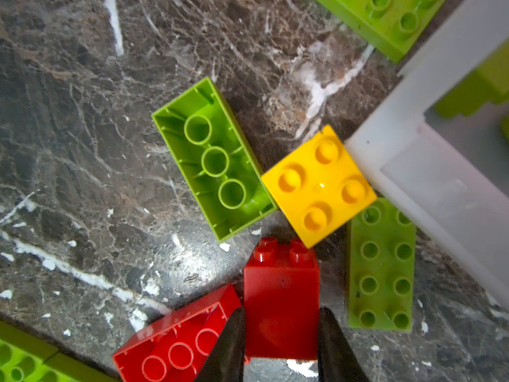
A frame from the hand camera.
Suppose someone at the camera is told the studs-up green brick at (383, 232) is leftward of the taller red block at (282, 271). Were they told the truth?
Answer: no
If one person said the studs-up green brick at (383, 232) is left of the taller red block at (282, 271) and another said the taller red block at (282, 271) is left of the studs-up green brick at (383, 232), which claim would be wrong, the second claim or the first claim?
Answer: the first claim
